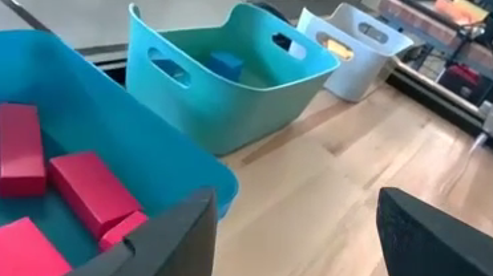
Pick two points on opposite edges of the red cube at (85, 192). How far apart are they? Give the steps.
Physical size ~ 3.1 cm
Opposite edges: (70, 205), (111, 172)
Apparent size = sqrt((111 - 70)**2 + (205 - 172)**2) = 53 px
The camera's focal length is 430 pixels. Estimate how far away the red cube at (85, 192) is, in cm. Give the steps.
Distance from the camera = focal length * physical size / apparent size = 430 * 3.1 / 53 = 25.2 cm
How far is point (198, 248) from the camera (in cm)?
8.5
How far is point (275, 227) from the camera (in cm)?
32.3
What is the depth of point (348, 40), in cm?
55.5
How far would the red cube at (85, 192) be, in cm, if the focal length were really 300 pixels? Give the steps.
Distance from the camera = focal length * physical size / apparent size = 300 * 3.1 / 53 = 17.5 cm
